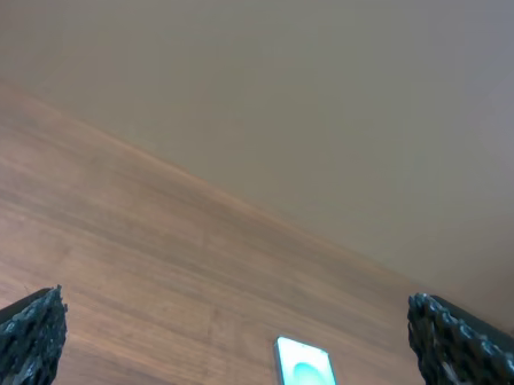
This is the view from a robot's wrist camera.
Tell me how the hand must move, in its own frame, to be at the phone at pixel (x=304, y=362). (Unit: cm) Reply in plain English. 6.3cm to the right, 27.7cm down and 19.9cm forward in the gripper frame.
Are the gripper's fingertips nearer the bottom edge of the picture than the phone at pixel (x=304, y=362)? No.
